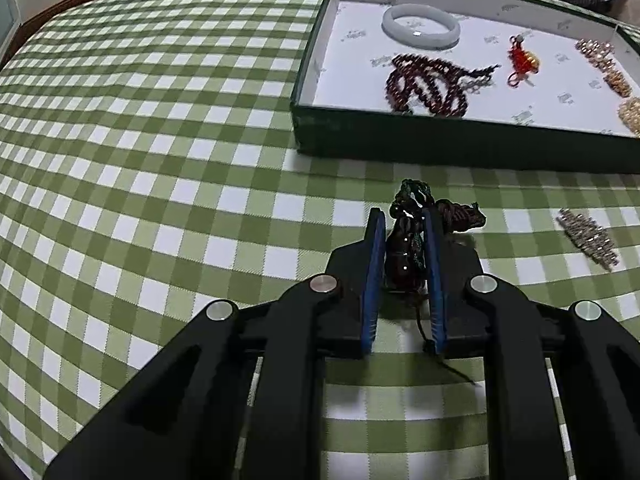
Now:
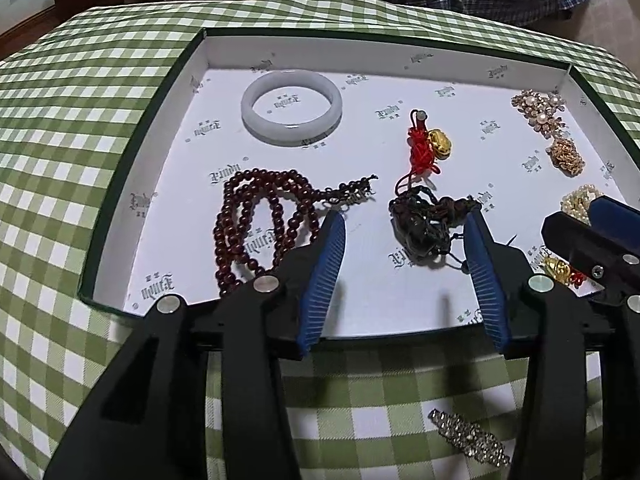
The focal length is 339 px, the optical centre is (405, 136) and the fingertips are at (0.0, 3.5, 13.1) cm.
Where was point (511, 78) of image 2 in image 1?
[573, 30]
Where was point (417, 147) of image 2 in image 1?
[518, 58]
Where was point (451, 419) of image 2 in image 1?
[573, 217]
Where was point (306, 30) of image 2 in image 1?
out of view
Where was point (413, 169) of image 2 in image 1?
[516, 72]
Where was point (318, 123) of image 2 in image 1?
[447, 36]
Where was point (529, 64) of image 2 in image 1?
[587, 20]
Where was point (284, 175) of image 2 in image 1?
[432, 61]
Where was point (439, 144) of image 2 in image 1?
[532, 59]
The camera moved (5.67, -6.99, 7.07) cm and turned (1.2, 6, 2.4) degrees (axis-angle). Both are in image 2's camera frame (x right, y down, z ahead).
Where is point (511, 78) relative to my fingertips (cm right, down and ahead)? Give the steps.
In image 1: (573, 30)
Lens distortion: too large to triangulate
Depth ≈ 29.3 cm
Right of the camera ≈ 9.6 cm
Down from the camera ≈ -5.3 cm
Offset = (right, down, depth) - fingertips = (9.6, -5.3, 29.3) - (0.0, 3.5, 13.1) = (9.6, -8.8, 16.2) cm
Would the fingertips close on that exact spot? no
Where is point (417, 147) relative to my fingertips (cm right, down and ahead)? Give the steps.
In image 1: (518, 58)
Lens distortion: too large to triangulate
Depth ≈ 20.3 cm
Right of the camera = (x - centre x) * depth / focal length = (417 - 405) * 20.3 / 339 = 0.7 cm
Down from the camera = (y - centre y) * depth / focal length = (147 - 136) * 20.3 / 339 = 0.7 cm
Offset = (right, down, depth) - fingertips = (0.7, 0.7, 20.3) - (0.0, 3.5, 13.1) = (0.7, -2.8, 7.2) cm
Would the fingertips close on that exact spot? no
